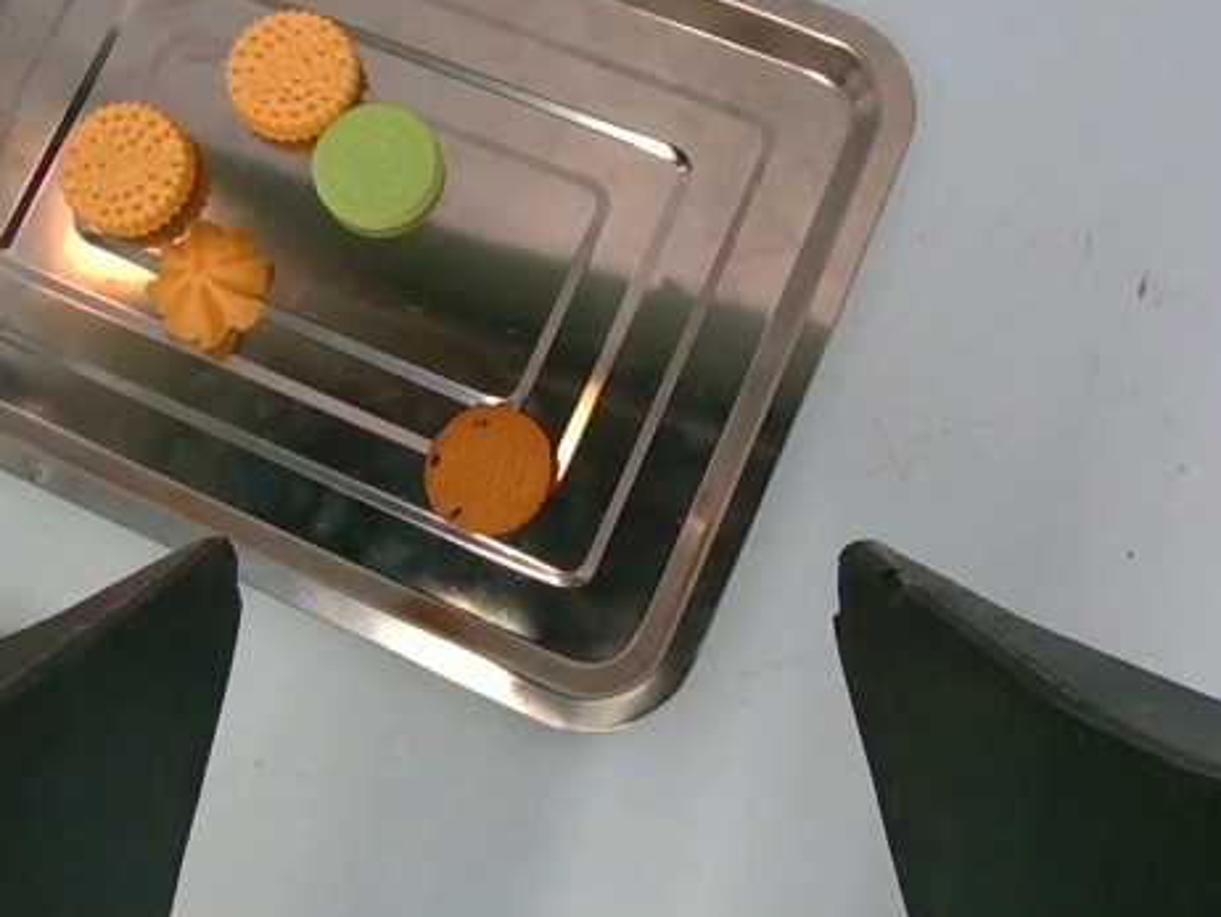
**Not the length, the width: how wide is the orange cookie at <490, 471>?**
4.2 centimetres

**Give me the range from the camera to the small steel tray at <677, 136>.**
36.0 centimetres

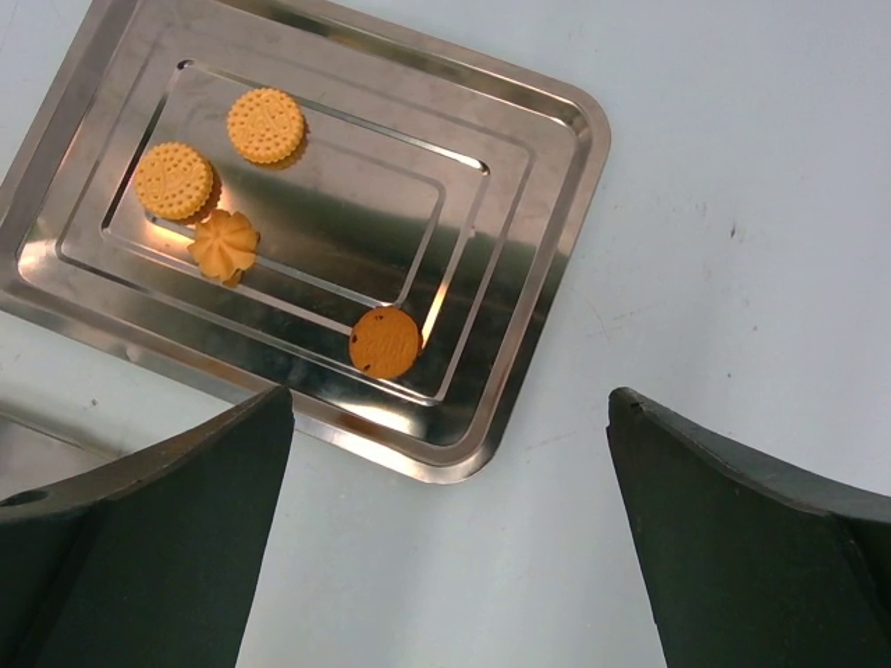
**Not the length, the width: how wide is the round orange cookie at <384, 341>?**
4.1 centimetres

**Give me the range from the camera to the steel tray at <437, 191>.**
34.2 centimetres

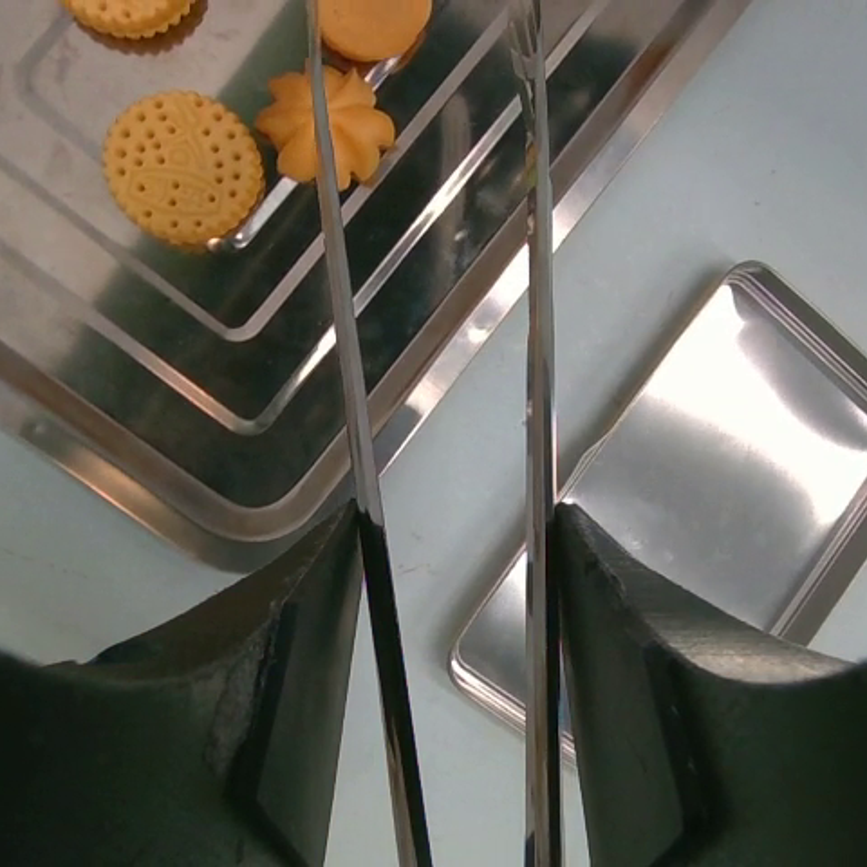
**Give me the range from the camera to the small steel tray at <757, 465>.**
28.0 centimetres

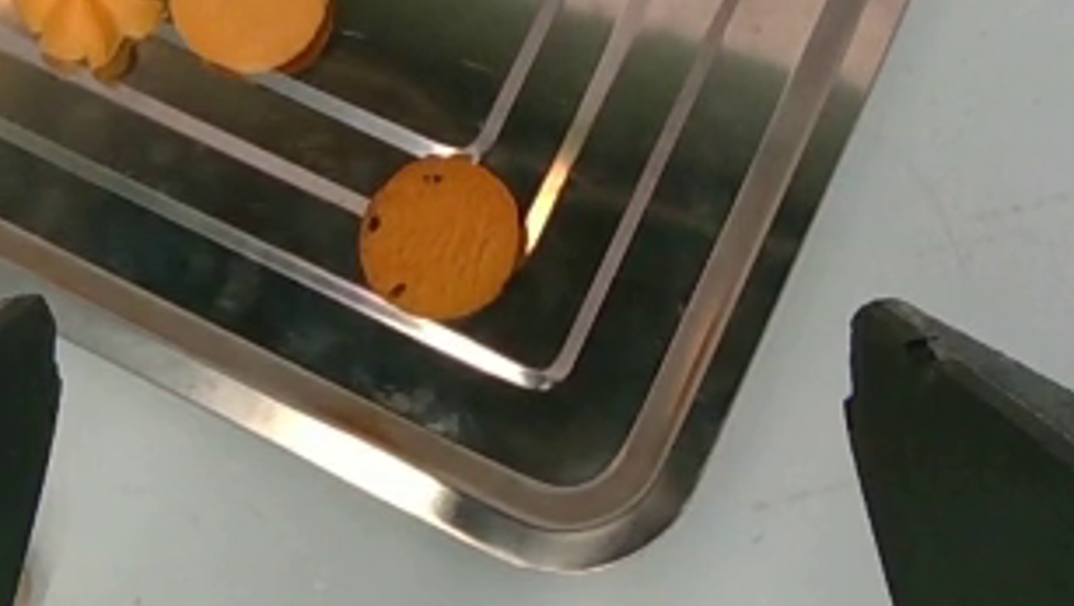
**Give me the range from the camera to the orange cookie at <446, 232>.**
35.8 centimetres

